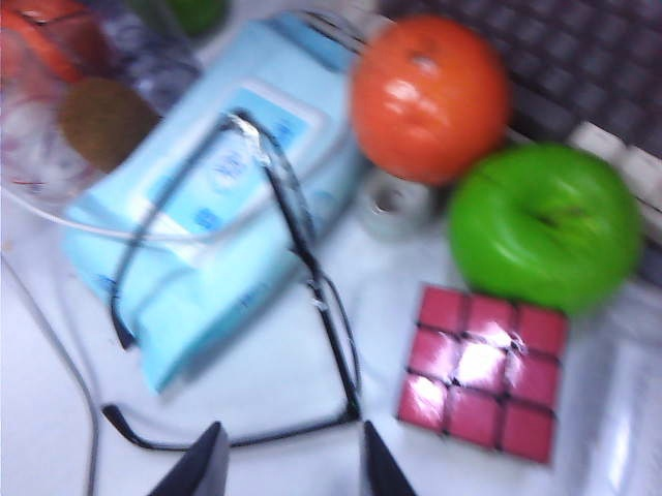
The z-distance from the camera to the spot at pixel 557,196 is 194 millimetres.
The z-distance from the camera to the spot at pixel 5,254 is 337 millimetres.
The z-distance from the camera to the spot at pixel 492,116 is 205 millimetres.
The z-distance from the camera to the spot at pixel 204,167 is 272 millimetres.
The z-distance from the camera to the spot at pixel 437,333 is 192 millimetres.
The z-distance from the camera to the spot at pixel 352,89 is 230 millimetres.
